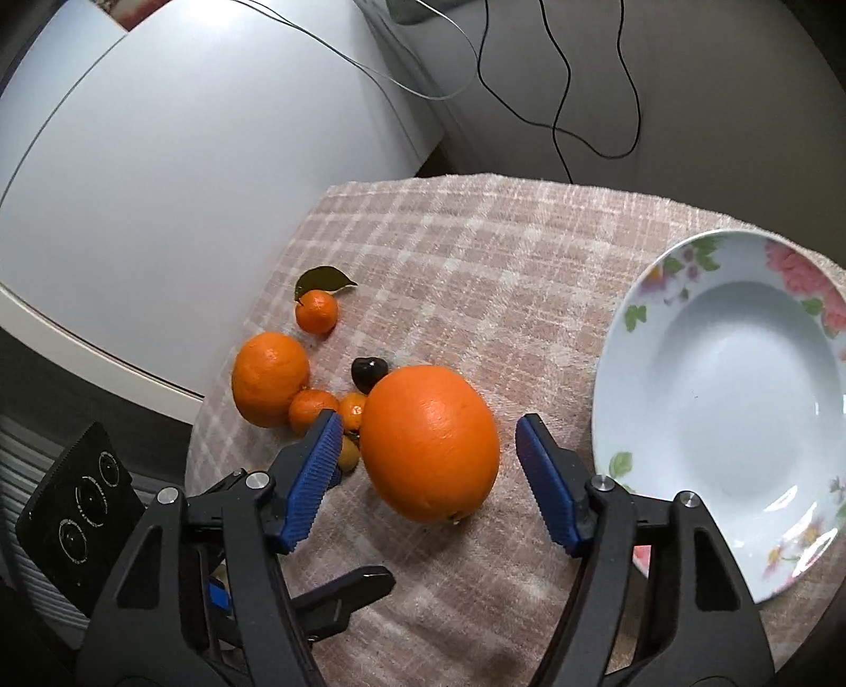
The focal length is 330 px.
### Shove the round orange at pixel (271, 365) toward the large orange at pixel (430, 442): does it go left or right in this picture?
right

### Which wording, farther from or closer to, turns 'the round orange at pixel (271, 365) is ___ the lens than the large orange at pixel (430, 442)' into a correct statement?
farther from

### Suppose the large orange at pixel (430, 442) is rotated so it points at the round orange at pixel (271, 365). Does it then point right or left in the camera's view?
left

### If they were matching objects, which would take up fewer pixels in this wrist-camera shot, the round orange at pixel (271, 365) or the large orange at pixel (430, 442)?
the round orange

